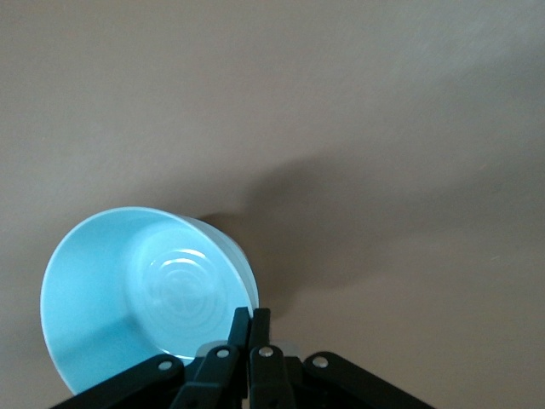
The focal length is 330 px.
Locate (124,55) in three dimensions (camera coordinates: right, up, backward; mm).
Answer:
(-126, 126, -275)

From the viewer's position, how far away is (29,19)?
11.01 inches

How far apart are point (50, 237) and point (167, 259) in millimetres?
197

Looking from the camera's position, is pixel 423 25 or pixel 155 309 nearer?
pixel 155 309

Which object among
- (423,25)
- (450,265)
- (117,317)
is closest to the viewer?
(117,317)

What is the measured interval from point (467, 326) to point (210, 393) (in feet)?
0.938

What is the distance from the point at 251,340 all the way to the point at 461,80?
245 mm

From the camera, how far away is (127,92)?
0.282 meters

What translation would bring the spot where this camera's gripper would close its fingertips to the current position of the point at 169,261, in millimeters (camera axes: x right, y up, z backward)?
(-55, 25, -43)

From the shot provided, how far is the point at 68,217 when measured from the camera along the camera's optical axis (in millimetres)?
318

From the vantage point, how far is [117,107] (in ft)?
0.939

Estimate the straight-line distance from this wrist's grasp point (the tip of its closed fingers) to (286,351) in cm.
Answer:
10.0

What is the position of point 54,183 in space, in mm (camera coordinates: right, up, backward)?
(-210, 21, -311)

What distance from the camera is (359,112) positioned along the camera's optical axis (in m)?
0.265

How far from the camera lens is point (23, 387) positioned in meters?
0.376

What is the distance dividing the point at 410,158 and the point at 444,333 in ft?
0.539

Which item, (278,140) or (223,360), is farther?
(278,140)

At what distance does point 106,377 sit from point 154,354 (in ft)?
0.108

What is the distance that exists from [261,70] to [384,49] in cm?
9.7

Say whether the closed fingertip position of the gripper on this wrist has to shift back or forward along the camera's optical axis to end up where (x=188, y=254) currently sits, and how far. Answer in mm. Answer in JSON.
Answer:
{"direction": "forward", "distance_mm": 42}

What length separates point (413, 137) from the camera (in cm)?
26.4

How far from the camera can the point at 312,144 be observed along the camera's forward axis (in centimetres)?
27.6

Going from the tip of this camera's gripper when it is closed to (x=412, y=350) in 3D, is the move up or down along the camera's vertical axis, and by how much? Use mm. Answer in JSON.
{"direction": "down", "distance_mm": 75}

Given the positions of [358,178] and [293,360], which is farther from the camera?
[358,178]

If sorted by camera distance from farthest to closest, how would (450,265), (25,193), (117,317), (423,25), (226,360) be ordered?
1. (25,193)
2. (450,265)
3. (423,25)
4. (117,317)
5. (226,360)

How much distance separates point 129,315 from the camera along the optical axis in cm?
20.6

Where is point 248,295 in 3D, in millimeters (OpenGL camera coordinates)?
(-12, -41, -151)
